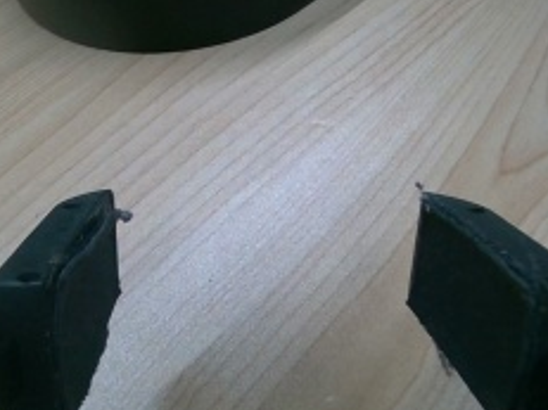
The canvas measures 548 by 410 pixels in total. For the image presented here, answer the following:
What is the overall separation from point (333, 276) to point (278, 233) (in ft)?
0.063

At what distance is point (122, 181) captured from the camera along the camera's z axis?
15.4 cm

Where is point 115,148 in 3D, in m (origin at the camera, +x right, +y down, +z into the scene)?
(-0.052, -0.018, 0.162)

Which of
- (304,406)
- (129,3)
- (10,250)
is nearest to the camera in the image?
(304,406)

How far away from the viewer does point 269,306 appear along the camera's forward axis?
0.133m

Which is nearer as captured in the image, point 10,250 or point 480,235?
point 480,235

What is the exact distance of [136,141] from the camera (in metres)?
0.163

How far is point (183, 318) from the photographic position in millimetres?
130

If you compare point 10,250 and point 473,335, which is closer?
point 473,335

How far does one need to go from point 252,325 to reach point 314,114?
74mm

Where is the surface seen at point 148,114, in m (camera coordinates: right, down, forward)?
(-0.043, -0.031, 0.170)

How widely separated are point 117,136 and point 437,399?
11.9cm

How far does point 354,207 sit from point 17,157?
10.8cm

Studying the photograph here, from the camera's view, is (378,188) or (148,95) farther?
(148,95)

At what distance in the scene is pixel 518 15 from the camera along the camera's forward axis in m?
0.199

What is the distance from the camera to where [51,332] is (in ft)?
0.226

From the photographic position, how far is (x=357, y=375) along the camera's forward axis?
12.4 centimetres

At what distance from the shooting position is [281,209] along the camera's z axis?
0.490ft

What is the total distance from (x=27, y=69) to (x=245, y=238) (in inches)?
4.36

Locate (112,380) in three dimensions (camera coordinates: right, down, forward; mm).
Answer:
(-39, 43, 121)

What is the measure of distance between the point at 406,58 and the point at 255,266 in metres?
0.097

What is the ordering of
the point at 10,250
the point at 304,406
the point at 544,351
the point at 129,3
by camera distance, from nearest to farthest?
the point at 544,351
the point at 304,406
the point at 10,250
the point at 129,3

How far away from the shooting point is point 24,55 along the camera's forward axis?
0.187 metres
